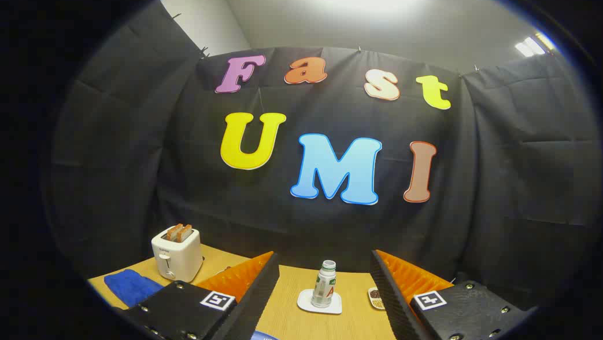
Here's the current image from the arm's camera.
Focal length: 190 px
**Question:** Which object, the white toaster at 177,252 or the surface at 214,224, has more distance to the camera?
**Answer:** Between the surface at 214,224 and the white toaster at 177,252, the one that lies farther from the camera is the surface at 214,224.

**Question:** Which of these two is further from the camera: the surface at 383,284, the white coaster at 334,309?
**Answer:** Of the surface at 383,284 and the white coaster at 334,309, the more remote from the camera is the white coaster at 334,309.

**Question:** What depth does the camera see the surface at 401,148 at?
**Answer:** The surface at 401,148 appears at a camera distance of 679 millimeters.

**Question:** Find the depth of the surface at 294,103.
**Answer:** From the lens, the surface at 294,103 is about 766 millimeters away.

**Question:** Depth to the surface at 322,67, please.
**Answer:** From where the picture was taken, the surface at 322,67 is about 762 millimeters away.

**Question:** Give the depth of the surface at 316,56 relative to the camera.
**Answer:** The distance from the camera to the surface at 316,56 is 772 millimeters.

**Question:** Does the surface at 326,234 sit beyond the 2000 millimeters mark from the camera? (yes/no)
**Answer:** No

